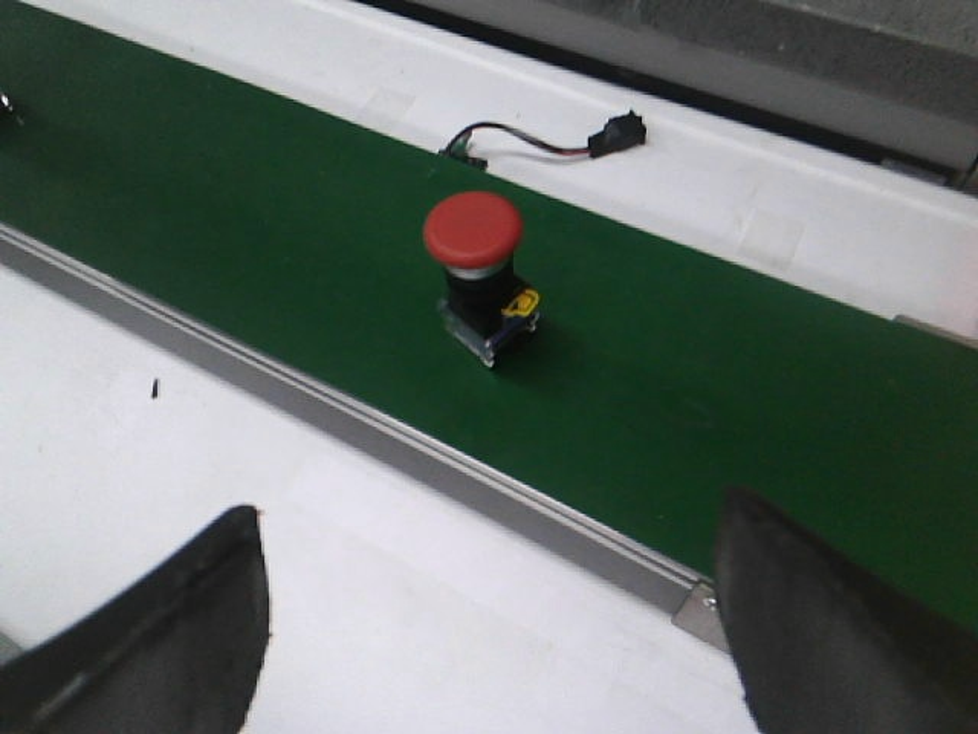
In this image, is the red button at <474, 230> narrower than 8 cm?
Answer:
Yep.
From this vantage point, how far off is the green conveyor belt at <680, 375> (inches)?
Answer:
I'd estimate 13.1 in.
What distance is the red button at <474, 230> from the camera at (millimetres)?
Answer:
Somewhere near 290 mm.
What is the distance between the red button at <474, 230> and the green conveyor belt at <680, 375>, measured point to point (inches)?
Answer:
Just about 4.5 in.
